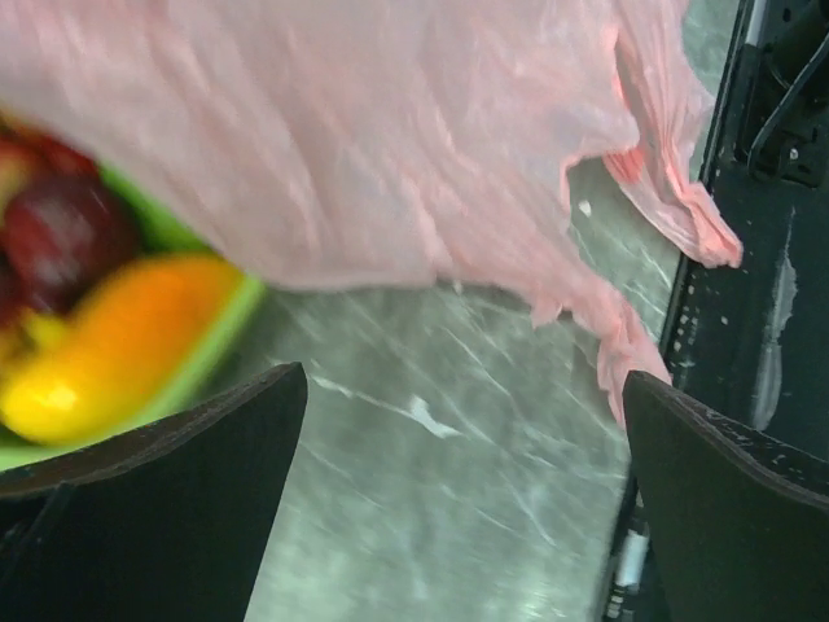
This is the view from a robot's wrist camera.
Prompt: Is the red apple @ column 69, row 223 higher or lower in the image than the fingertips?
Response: higher

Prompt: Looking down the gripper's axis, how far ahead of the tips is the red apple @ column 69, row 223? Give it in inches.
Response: 3.7

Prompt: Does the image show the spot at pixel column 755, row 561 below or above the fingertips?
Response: below

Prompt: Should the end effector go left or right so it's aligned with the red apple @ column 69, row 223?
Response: left

